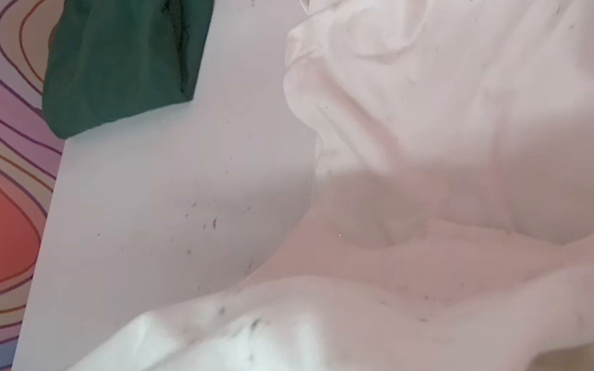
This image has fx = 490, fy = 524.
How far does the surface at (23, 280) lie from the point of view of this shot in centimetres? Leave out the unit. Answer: 68.3
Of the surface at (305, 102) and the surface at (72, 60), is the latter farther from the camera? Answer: Yes.
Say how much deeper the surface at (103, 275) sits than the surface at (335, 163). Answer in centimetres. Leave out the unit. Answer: 17.2
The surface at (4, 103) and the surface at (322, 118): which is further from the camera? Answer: surface at (4, 103)
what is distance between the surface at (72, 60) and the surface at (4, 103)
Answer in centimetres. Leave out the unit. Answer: 14.5
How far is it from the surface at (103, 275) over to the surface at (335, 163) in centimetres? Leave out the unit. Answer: 28.9
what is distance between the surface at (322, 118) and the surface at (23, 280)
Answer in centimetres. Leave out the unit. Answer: 49.6
